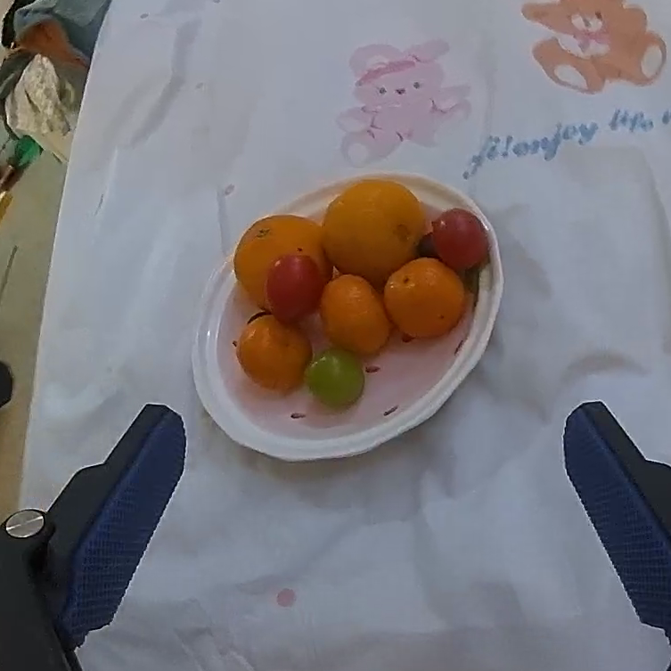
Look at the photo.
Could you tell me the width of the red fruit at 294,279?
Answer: 1.3 inches.
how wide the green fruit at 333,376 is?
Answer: 1.3 inches.
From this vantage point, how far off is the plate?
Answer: 11.3 inches.
